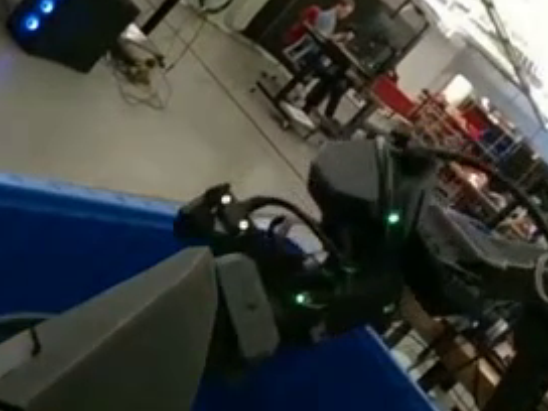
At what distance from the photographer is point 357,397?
737 mm

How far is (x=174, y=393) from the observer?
9.4cm

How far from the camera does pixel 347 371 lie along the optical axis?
2.464 feet

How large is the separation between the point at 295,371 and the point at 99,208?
357 mm

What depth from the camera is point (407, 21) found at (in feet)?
18.12

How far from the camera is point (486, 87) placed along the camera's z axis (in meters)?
5.34

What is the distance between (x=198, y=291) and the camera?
0.10 meters

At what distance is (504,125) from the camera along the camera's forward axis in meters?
5.32

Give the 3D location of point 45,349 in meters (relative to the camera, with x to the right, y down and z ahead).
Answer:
(-0.024, 0.015, 0.075)

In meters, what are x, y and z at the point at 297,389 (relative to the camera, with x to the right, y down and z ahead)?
(0.030, 0.214, 0.777)

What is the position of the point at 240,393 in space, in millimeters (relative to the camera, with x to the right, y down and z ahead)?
(-36, 225, 812)

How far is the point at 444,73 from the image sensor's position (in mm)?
5532

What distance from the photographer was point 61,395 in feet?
0.23
